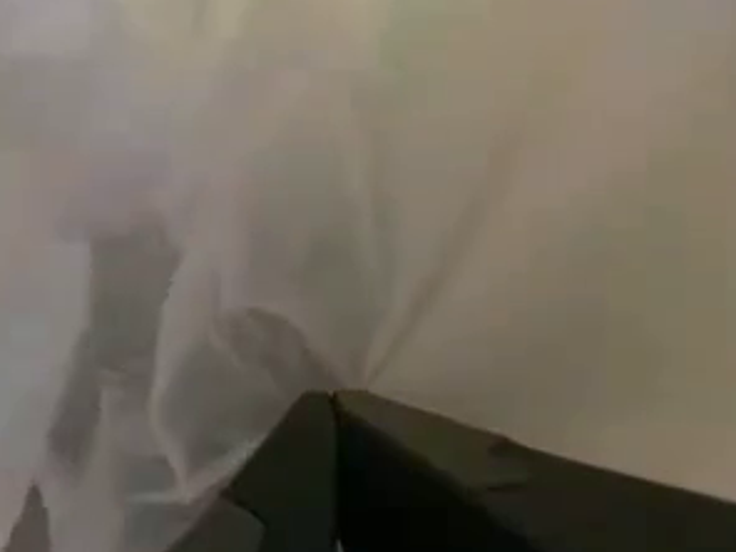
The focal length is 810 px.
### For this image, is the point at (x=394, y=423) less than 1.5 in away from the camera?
no

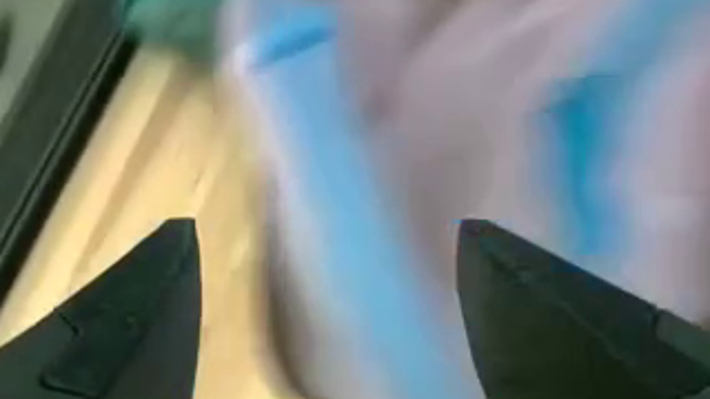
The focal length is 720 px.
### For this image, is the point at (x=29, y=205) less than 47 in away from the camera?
yes

